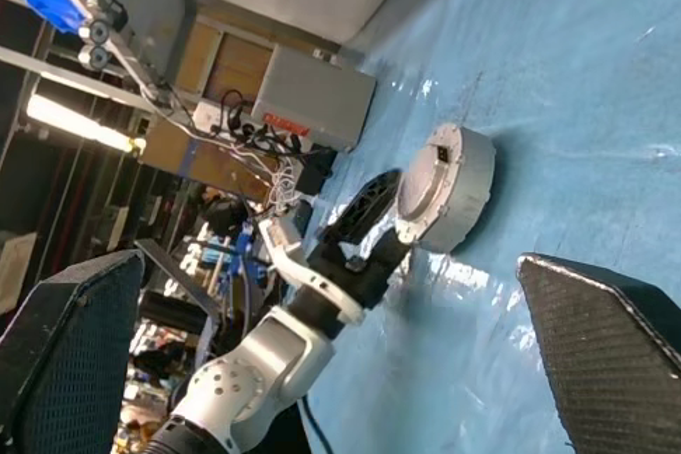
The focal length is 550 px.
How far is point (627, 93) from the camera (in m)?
0.274
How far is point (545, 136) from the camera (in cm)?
33.5
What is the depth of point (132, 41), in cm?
83.6
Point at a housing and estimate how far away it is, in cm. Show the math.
Location: (443, 182)
Edge pixels: (427, 250), (462, 126)
Size in pixels = √((462 - 427)² + (250 - 126)²) = 129 px
True size ≈ 8.9 cm
Depth = focal length × true size / size in pixels = 550 × 8.9 / 129 = 37.9 cm
